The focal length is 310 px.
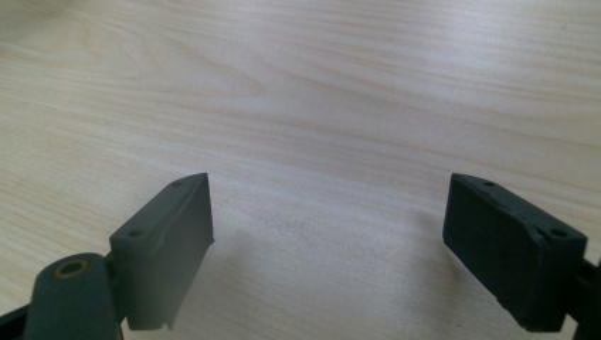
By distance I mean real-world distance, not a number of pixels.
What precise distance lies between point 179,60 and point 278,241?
0.374 feet

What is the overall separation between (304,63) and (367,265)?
0.341 ft

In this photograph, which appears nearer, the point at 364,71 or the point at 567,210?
the point at 567,210

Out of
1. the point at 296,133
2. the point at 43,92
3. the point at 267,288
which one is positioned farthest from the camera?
the point at 43,92

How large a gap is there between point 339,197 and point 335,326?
1.85 inches

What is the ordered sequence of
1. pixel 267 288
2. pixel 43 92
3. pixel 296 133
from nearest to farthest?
pixel 267 288 < pixel 296 133 < pixel 43 92

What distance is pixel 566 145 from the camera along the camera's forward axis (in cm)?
12.7

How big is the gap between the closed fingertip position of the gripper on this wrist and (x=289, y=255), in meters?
0.029

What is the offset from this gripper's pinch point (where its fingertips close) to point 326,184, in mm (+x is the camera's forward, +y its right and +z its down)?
(15, 2, 0)

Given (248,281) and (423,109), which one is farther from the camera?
(423,109)

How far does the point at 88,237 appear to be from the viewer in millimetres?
124

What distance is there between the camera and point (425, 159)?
0.129 m

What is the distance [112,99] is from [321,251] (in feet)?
0.424

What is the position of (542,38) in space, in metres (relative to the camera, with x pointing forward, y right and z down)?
(0.154, 0.122, -0.066)

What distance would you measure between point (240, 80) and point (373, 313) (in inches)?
4.78

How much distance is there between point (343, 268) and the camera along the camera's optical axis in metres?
0.112

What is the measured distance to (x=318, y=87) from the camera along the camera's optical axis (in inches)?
5.93

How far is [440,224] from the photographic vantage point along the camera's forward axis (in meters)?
0.117

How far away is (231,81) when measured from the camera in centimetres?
15.6

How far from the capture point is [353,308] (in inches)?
4.19

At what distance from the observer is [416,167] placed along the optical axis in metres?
0.128

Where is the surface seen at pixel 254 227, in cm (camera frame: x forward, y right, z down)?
(12.1, -1.8, 2.3)

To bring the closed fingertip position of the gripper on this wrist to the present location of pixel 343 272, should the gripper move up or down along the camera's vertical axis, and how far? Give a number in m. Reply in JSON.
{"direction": "down", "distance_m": 0.031}

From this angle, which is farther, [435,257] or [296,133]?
[296,133]

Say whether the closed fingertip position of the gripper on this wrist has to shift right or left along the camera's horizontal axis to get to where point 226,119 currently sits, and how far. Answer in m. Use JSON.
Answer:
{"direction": "left", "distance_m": 0.044}

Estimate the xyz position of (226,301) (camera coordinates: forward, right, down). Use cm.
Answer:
(11.0, -2.7, 4.7)

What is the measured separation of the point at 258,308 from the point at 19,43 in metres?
0.208
